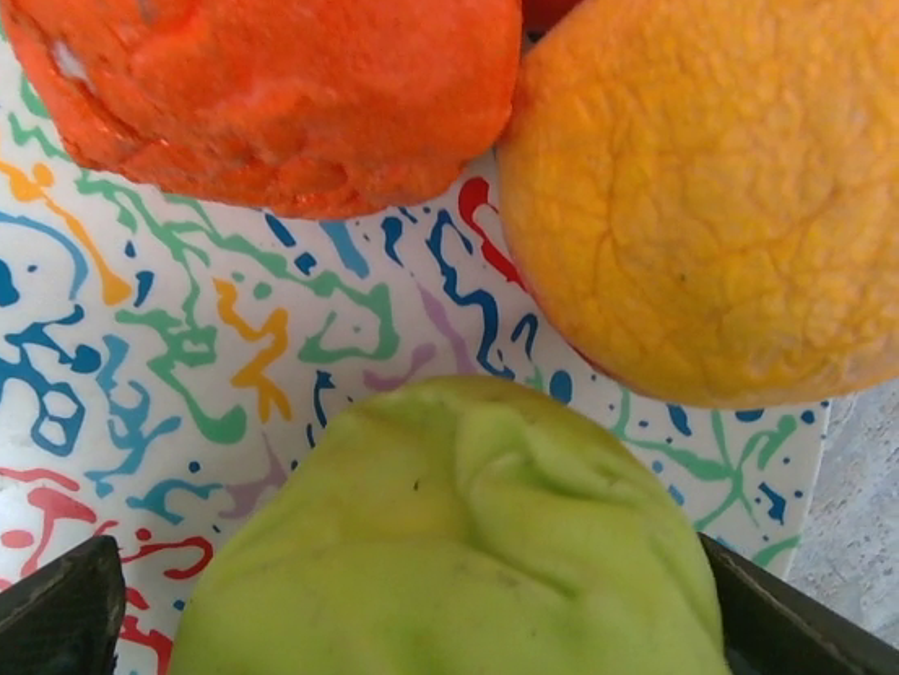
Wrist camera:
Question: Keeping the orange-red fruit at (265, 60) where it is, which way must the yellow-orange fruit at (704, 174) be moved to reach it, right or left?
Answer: Left.

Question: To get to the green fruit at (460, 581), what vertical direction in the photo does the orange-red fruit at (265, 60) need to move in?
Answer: Down.

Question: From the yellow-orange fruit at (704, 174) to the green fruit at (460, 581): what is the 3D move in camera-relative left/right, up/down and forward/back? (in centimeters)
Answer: Left 2.3 centimetres, down 3.9 centimetres, forward 0.2 centimetres.

